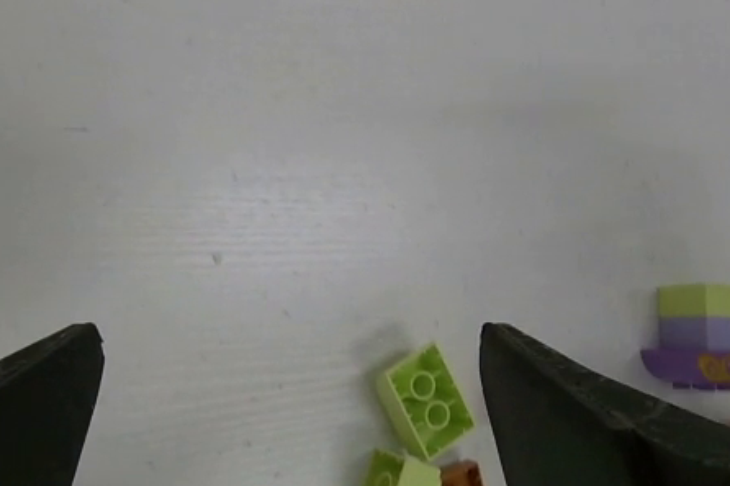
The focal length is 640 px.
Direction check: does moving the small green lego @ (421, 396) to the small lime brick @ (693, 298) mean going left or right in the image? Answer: right
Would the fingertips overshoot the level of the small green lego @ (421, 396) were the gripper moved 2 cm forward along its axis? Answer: no
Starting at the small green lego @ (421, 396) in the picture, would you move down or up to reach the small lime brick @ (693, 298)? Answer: up
